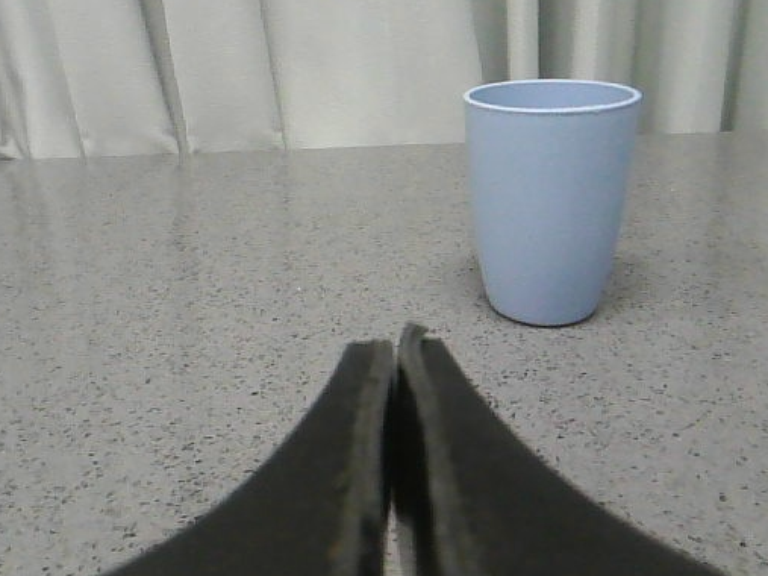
length the blue cup please
In meters, please. Number only. -> 0.121
For this image, determine the depth of the blue cup. In meters, please. Number only. -> 0.305
the blue cup broader than 0.03m -> yes
